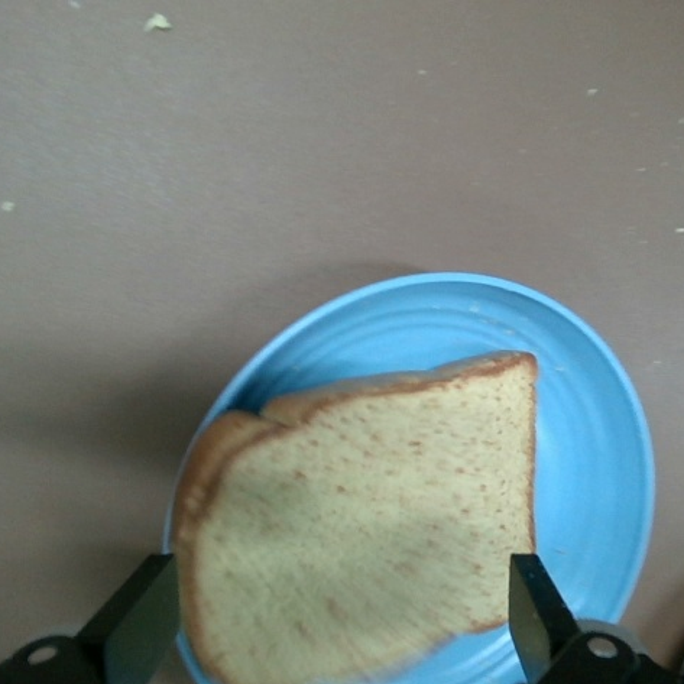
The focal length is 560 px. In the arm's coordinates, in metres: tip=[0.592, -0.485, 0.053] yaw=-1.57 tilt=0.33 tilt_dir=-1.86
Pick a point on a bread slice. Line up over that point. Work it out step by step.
Bread slice: at (352, 521)
Spot straight below the gripper: (328, 530)
Error right in the image ≈ 0.008 m
Error up in the image ≈ 0.002 m
Image right, in the arm's axes = (cos(yaw), sin(yaw)) = (cos(-1.57), sin(-1.57)) = (0.001, -1.000)
Image up, in the arm's axes = (-sin(yaw), cos(yaw)) = (1.000, 0.001)
Move = error right × image right + error up × image up = 0.008 × (0.001, -1.000) + 0.002 × (1.000, 0.001) = (0.002, -0.008) m
New position = tip + move = (0.592, -0.485) + (0.002, -0.008) = (0.594, -0.493) m
Distance to move = √(0.002² + (-0.008)²) = 0.008 m
Lined up to begin with (within 0.02 m)? 0.008 < 0.02, so yes
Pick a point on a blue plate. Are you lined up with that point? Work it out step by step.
Blue plate: at (420, 321)
Spot straight below the gripper: (328, 530)
Error right in the image ≈ 0.043 m
Error up in the image ≈ 0.064 m
Image right, in the arm's axes = (cos(yaw), sin(yaw)) = (cos(-1.57), sin(-1.57)) = (0.001, -1.000)
Image up, in the arm's axes = (-sin(yaw), cos(yaw)) = (1.000, 0.001)
Move = error right × image right + error up × image up = 0.043 × (0.001, -1.000) + 0.064 × (1.000, 0.001) = (0.064, -0.043) m
New position = tip + move = (0.592, -0.485) + (0.064, -0.043) = (0.656, -0.528) m
Distance to move = √(0.064² + (-0.043)²) = 0.077 m
Lined up (within 0.02 m)? 0.077 ≥ 0.02, so no
